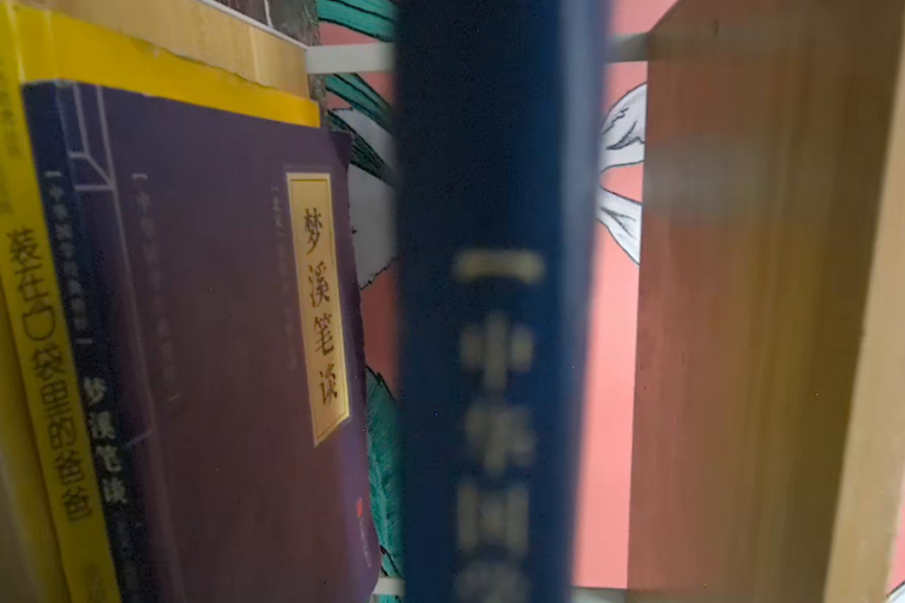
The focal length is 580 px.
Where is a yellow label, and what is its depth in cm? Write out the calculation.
Pixel: (305, 183)
Edge pixels: (307, 173), (331, 431)
Span in pixels = √((331 − 307)² + (431 − 173)²) = 259 px
True span ≈ 9.1 cm
Depth = focal length × true span / span in pixels = 580 × 9.1 / 259 = 20.4 cm
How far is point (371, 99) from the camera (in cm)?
42.3
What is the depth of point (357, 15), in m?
0.41
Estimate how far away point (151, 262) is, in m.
0.13
